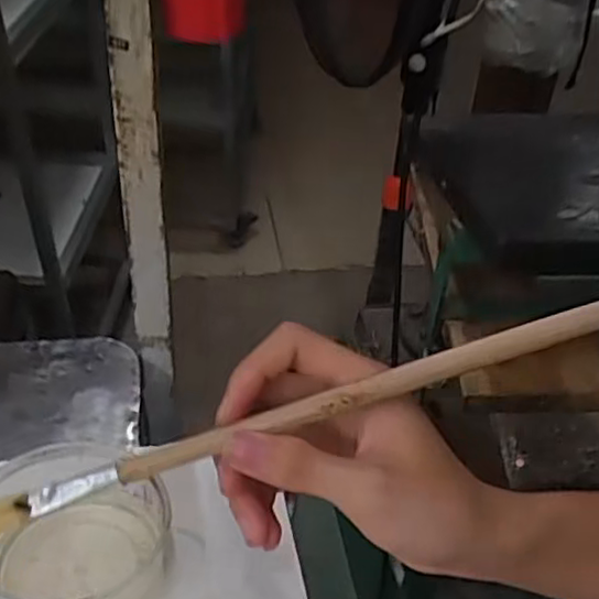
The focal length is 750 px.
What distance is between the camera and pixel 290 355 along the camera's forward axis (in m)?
0.290

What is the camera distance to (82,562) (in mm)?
456

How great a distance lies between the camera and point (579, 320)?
27.9 cm

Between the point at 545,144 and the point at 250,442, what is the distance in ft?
1.753

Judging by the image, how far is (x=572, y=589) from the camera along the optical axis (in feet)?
1.065

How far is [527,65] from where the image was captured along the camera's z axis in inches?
30.40

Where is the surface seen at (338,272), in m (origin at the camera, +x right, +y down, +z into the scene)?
(0.103, -0.060, 2.015)

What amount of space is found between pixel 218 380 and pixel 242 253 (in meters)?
0.354

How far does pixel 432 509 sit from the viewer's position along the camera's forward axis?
0.905 feet

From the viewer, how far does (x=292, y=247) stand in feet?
6.438

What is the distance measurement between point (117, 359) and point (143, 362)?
0.025 metres

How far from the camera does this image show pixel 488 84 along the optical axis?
0.784 meters

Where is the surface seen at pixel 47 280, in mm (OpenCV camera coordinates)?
(-437, -26, 1325)

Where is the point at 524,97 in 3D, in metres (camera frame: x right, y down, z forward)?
(0.229, -0.199, 0.804)

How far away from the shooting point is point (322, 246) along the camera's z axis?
196.5 cm
